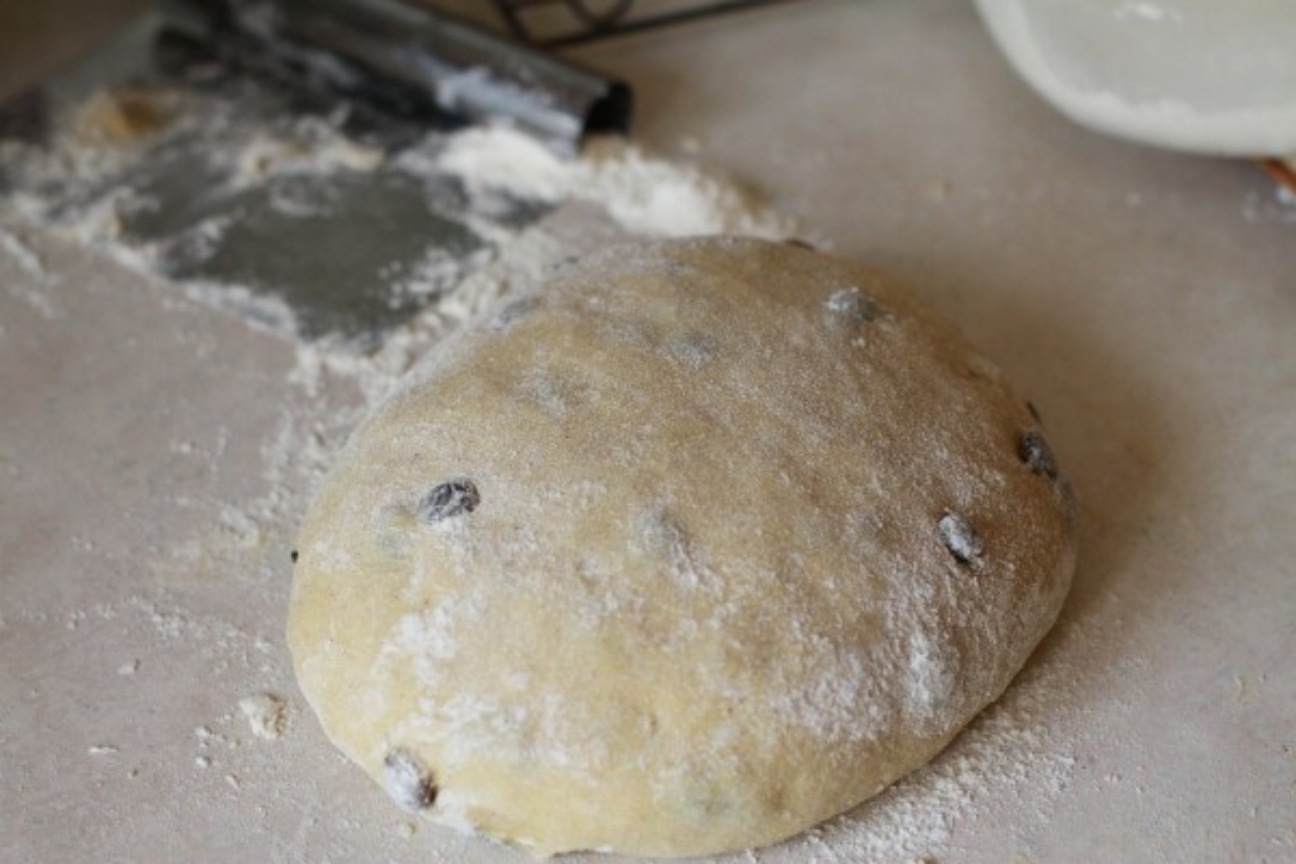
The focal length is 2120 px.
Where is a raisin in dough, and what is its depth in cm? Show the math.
Location: (679, 551)
Edges: (297, 655), (1048, 461)
Apparent span = sqrt((1048 - 297)^2 + (655 - 461)^2) = 776 px
Real span ≈ 18.5 cm
Distance from the camera = focal length * real span / apparent span = 2120 * 18.5 / 776 = 50.5 cm
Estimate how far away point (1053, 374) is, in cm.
63.4
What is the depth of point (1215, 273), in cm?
66.7
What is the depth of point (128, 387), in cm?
63.2
